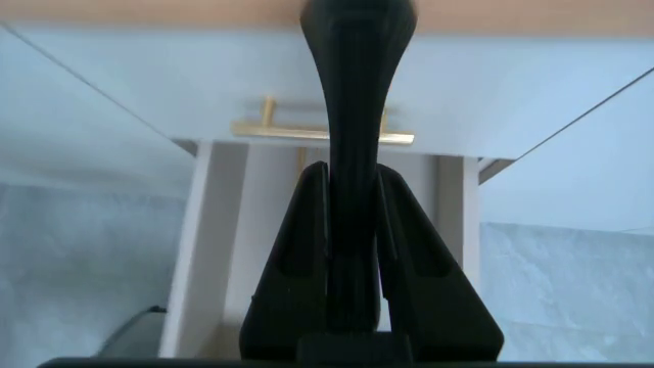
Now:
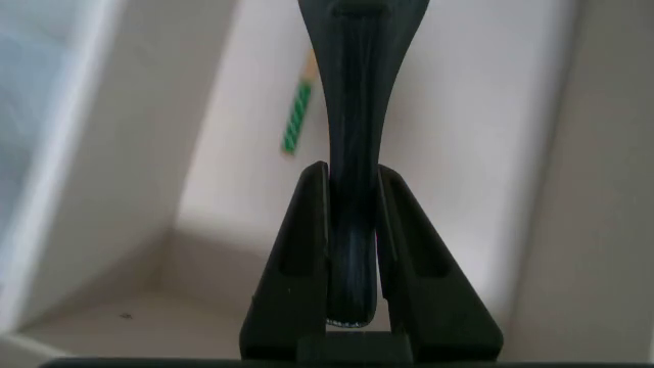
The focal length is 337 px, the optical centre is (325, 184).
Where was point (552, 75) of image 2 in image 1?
[430, 203]
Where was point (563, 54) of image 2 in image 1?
[434, 191]
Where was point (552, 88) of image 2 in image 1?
[431, 211]
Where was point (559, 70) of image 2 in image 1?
[433, 200]
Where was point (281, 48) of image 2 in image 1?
[276, 209]
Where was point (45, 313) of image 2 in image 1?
out of view
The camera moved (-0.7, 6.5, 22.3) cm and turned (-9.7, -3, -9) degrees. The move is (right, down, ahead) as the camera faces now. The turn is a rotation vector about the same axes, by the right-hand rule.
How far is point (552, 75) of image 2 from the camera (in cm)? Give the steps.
Same point in image 1: (430, 203)
Lens distortion: small
Without the rotation = (430, 203) rotated by (9.7, 3, 9) degrees = (450, 164)
Shift in x = 450 - 552 = -102 px
Pixels from centre = 450 - 325 = 125 px
Depth = (focal length · move right - pixels from centre · move ahead) / shift = (337 · (-0.7) - 125 · 22.3) / (-102) = (-235.9 - 2787.5) / (-102) = -3023.4 / (-102) = 29.6 cm
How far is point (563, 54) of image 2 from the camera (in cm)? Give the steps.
Same point in image 1: (434, 191)
Lens distortion: small
Without the rotation = (434, 191) rotated by (9.7, 3, 9) degrees = (457, 152)
Shift in x = 457 - 563 = -106 px
Pixels from centre = 457 - 325 = 132 px
Depth = (focal length · move right - pixels from centre · move ahead) / shift = (337 · (-0.7) - 132 · 22.3) / (-106) = (-235.9 - 2943.6) / (-106) = -3179.5 / (-106) = 30.0 cm
